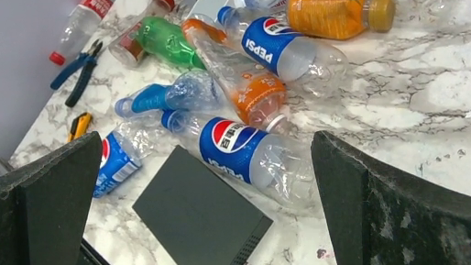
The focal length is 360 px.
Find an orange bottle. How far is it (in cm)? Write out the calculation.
Location: (329, 10)
Edge pixels: (287, 8), (393, 14)
Size in the image = √((393 − 287)² + (14 − 8)²) = 106 px
Physical size ≈ 11.9 cm
Distance from the camera = focal length × physical size / size in the image = 360 × 11.9 / 106 = 40.4 cm
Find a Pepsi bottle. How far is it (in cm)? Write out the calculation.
Location: (274, 163)
Edge pixels: (233, 175), (252, 127)
Size in the image = √((252 − 233)² + (175 − 127)²) = 52 px
Physical size ≈ 5.4 cm
Distance from the camera = focal length × physical size / size in the image = 360 × 5.4 / 52 = 37.4 cm
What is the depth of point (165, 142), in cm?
51.7
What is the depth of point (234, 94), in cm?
41.4
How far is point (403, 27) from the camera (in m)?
0.405
